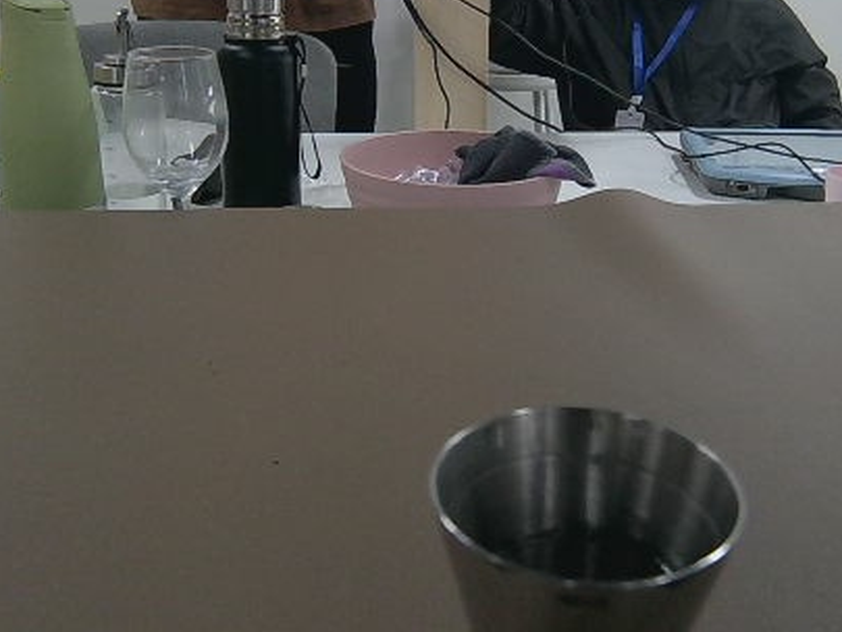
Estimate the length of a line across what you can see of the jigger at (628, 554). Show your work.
True size ≈ 3.9 cm
Endpoints: (450, 554), (726, 554)
Apparent size = 726 - 450 = 276 px
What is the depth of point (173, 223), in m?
0.619
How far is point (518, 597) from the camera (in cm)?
13.2
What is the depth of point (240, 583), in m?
0.296
